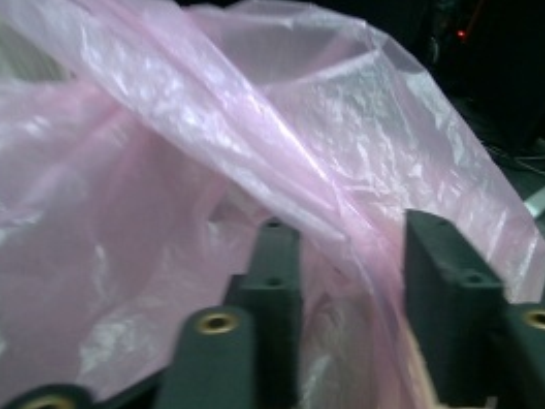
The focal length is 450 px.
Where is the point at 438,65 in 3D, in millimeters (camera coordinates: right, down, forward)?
(682, -571, 1788)

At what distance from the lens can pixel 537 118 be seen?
1.416 meters

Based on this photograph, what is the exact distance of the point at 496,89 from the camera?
1.625 m

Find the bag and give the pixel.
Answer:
(188, 120)

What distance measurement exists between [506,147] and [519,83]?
231 mm

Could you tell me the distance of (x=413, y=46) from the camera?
164.3cm

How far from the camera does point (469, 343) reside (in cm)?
7.0

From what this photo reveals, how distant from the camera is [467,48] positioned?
5.856 feet

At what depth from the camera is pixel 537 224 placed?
146.9 centimetres

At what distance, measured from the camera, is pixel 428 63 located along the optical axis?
1723 millimetres

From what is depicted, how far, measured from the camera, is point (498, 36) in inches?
62.78

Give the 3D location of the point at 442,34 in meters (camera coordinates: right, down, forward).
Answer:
(0.671, -0.670, 1.716)
